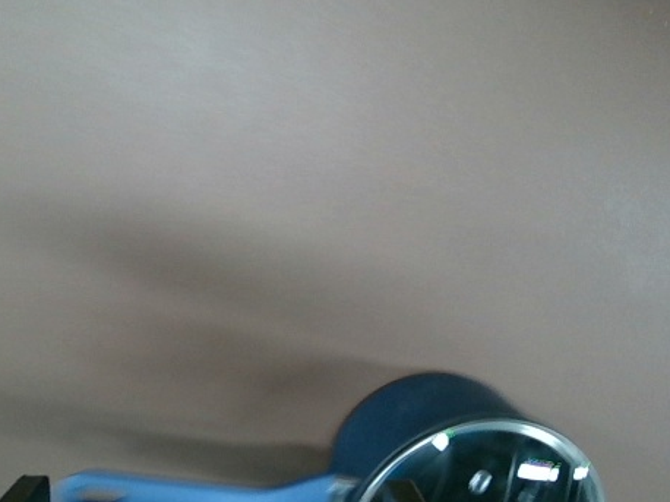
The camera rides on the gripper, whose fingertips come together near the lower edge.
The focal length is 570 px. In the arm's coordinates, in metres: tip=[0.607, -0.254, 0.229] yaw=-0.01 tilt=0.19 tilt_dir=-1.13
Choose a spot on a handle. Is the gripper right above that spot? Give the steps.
Handle: pixel (98, 496)
Where the gripper would land: (210, 278)
Offset right in the image ≈ -0.069 m
Offset up in the image ≈ -0.103 m
Image right, in the arm's axes = (cos(yaw), sin(yaw)) = (cos(-0.01), sin(-0.01)) = (1.000, -0.010)
Image up, in the arm's axes = (-sin(yaw), cos(yaw)) = (0.010, 1.000)
Move = offset right * image right + offset up * image up = -0.069 * (1.000, -0.010) + (-0.103) * (0.010, 1.000) = (-0.070, -0.102) m
Goal = tip + move = (0.607, -0.254) + (-0.070, -0.102) = (0.537, -0.356) m
Distance to move = sqrt((-0.070)^2 + (-0.102)^2) = 0.124 m
Lined up (within 0.02 m)? 0.124 >= 0.02, so no
